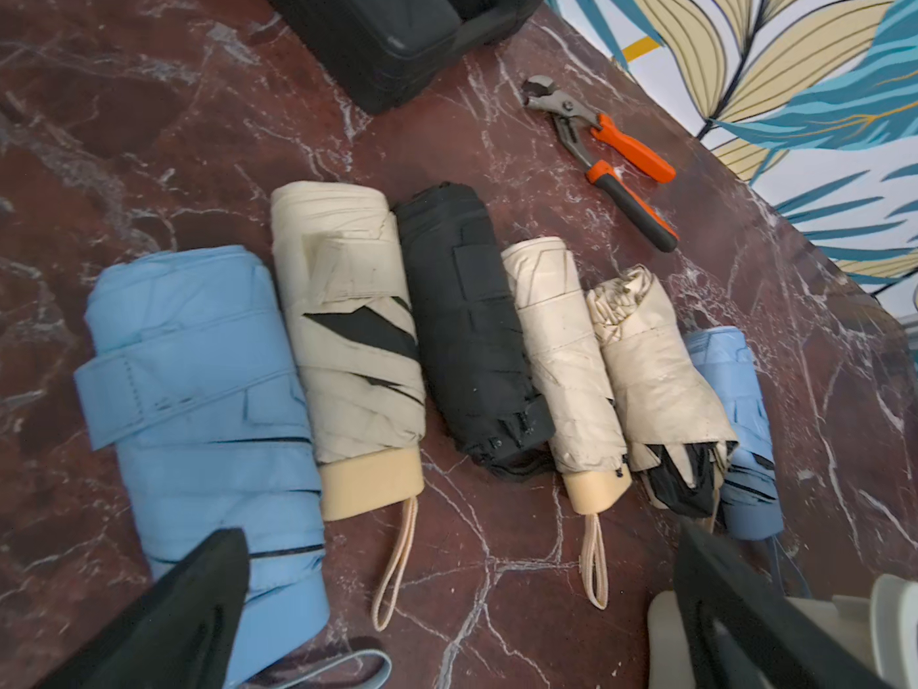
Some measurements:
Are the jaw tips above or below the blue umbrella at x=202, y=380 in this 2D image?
Below

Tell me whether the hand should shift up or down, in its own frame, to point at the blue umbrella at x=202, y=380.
Down

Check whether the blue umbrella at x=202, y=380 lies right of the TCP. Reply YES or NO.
NO

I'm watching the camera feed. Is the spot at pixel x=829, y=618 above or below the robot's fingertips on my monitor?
Below

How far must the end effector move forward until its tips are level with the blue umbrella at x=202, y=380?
Roughly 0.081 metres

